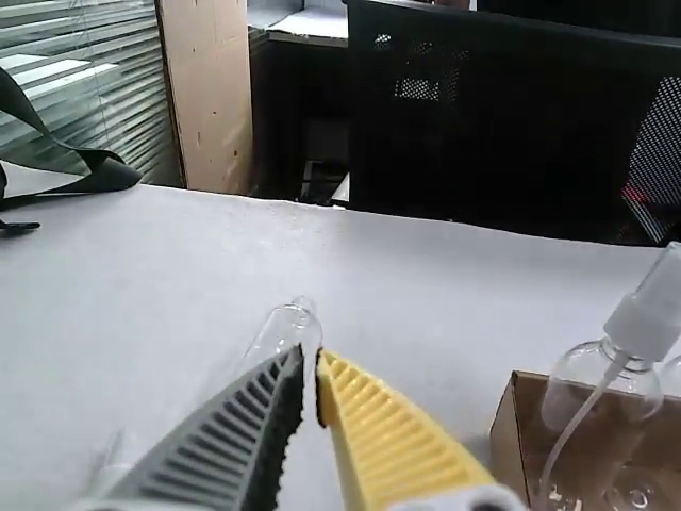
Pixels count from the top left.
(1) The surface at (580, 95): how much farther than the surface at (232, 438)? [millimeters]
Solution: 406 mm
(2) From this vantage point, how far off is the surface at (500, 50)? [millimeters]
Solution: 490 mm
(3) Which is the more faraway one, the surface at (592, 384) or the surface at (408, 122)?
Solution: the surface at (408, 122)
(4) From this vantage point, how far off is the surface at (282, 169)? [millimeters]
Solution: 1651 mm
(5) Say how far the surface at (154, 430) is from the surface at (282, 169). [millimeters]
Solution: 1447 mm
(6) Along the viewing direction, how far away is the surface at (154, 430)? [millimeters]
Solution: 263 mm
